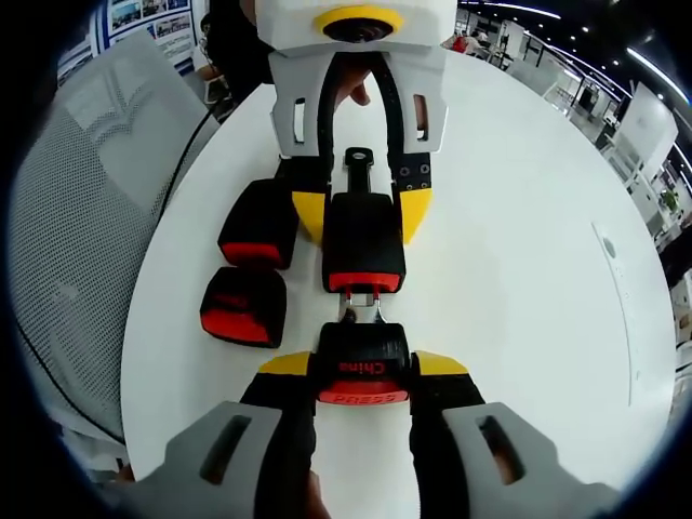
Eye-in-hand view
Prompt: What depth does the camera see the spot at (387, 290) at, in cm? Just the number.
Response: 14.4

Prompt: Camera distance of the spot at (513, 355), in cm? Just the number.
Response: 13.4

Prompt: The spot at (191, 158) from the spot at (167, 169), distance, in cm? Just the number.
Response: 4.4

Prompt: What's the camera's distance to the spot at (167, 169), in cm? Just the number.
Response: 19.5

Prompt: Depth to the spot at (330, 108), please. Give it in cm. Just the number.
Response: 11.1

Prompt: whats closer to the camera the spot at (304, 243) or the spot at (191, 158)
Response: spot at (304, 243)

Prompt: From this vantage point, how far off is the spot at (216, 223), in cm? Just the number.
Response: 18.2

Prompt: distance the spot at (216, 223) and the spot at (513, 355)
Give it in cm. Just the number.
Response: 27.5

